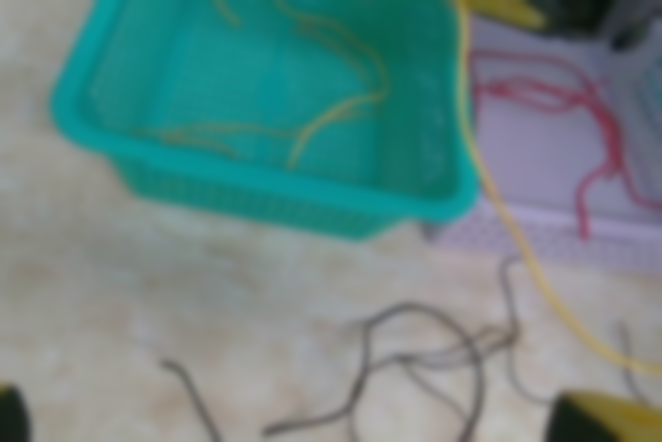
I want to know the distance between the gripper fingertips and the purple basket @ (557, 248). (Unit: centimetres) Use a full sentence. Distance from the claw tips to the purple basket @ (557, 248) is estimated at 38.4 centimetres.
